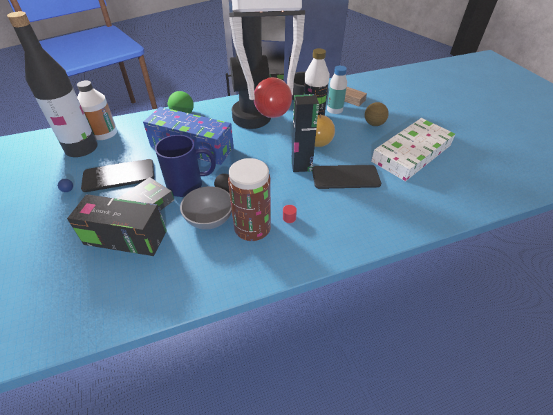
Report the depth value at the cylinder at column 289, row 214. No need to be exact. Approximately 69 centimetres.
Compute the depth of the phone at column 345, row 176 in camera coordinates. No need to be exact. 79 centimetres.
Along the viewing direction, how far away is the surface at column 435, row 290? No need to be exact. Its depth is about 135 centimetres.
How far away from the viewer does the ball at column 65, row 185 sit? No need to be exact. I'd estimate 74 centimetres.
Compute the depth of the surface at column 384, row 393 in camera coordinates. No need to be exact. Looks like 110 centimetres.
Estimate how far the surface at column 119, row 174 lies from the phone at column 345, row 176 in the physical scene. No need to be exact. About 50 centimetres apart.
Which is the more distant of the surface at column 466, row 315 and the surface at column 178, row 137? The farther one is the surface at column 466, row 315.
